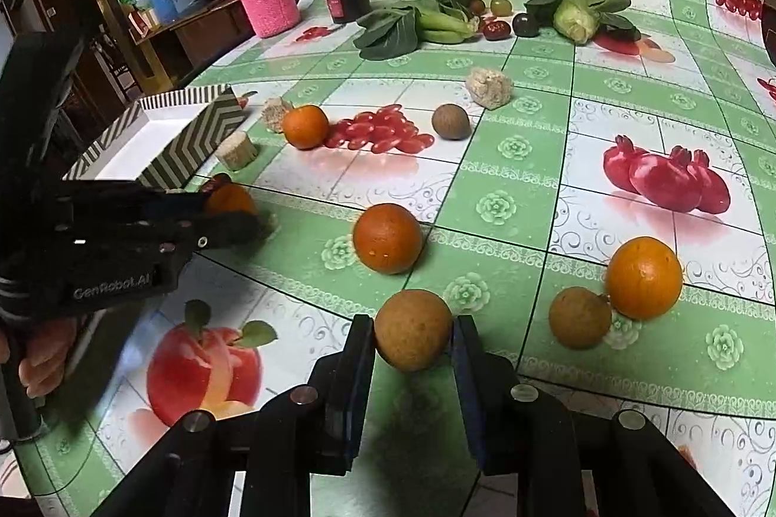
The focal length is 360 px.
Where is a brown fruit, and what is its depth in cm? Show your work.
Pixel: (415, 320)
Edges: (388, 363), (435, 294)
Size in the image = √((435 − 388)² + (363 − 294)²) = 83 px
Physical size ≈ 2.7 cm
Depth = focal length × physical size ÷ size in the image = 360 × 2.7 ÷ 83 = 11.7 cm
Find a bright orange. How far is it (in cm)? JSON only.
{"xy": [645, 275], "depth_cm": 11.7}
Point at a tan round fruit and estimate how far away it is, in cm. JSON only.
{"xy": [579, 315], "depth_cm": 12.1}
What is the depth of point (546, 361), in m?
0.130
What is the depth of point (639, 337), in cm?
12.6
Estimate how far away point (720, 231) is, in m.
0.145
